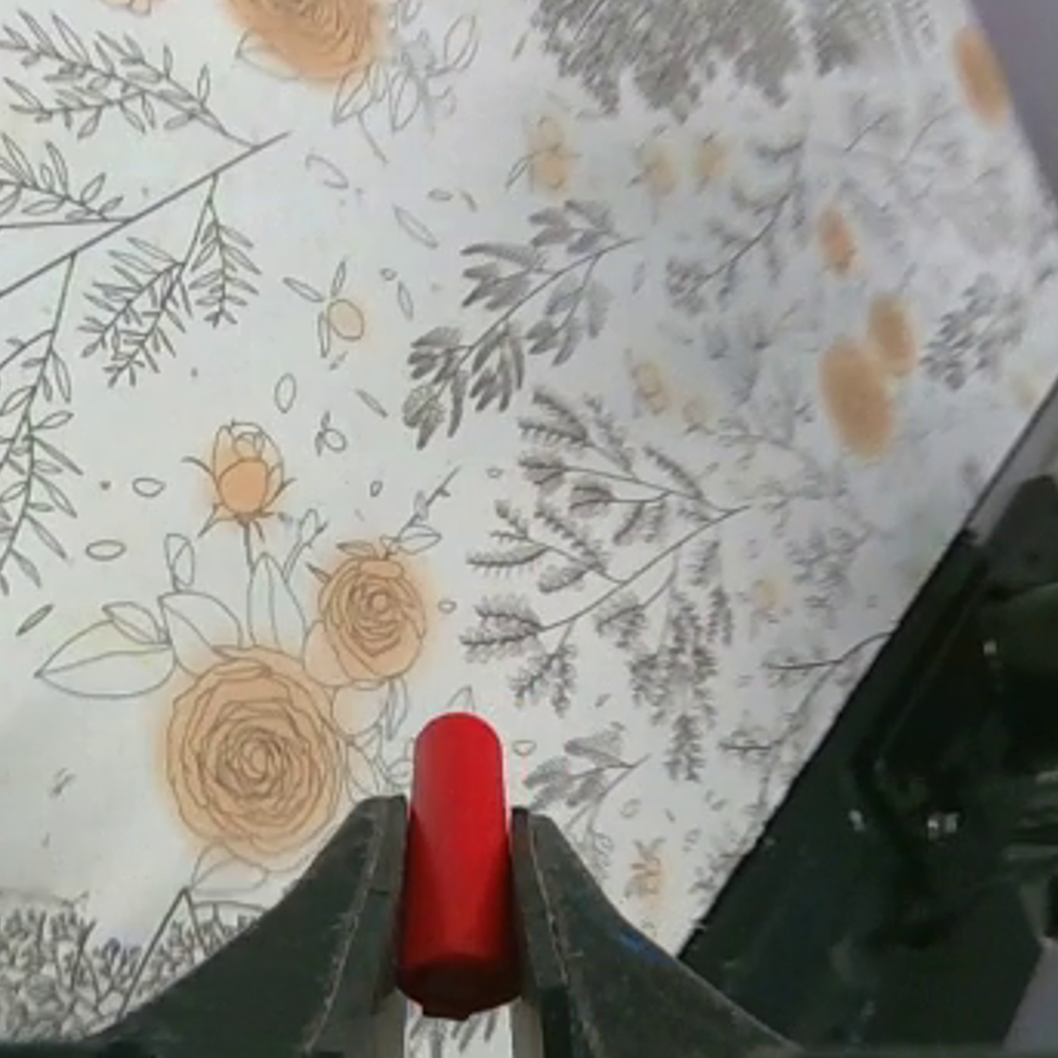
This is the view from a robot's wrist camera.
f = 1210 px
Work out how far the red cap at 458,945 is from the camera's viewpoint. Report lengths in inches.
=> About 4.5 inches
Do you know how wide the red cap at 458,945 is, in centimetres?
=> About 1.0 centimetres
